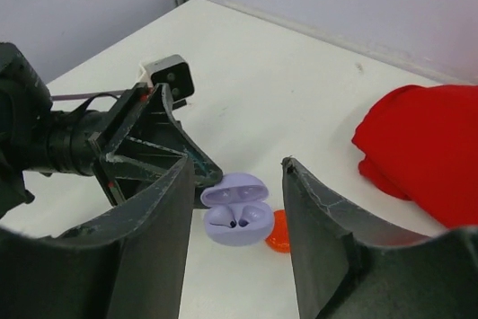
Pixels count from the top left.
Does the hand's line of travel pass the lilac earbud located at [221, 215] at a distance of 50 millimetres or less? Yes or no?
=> No
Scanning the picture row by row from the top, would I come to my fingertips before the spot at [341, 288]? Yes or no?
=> Yes
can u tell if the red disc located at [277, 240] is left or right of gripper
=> right
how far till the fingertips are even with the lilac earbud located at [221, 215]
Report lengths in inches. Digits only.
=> 0.8
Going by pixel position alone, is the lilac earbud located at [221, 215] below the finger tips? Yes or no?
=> Yes
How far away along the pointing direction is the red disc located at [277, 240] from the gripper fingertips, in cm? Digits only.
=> 6.0
